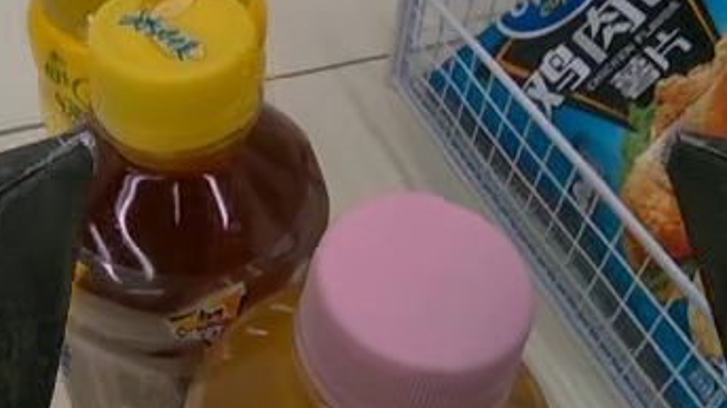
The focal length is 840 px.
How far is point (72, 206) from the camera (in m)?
0.093
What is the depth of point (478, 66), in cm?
30.7
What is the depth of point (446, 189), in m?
0.324
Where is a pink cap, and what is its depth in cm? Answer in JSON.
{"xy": [408, 316], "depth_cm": 9.8}
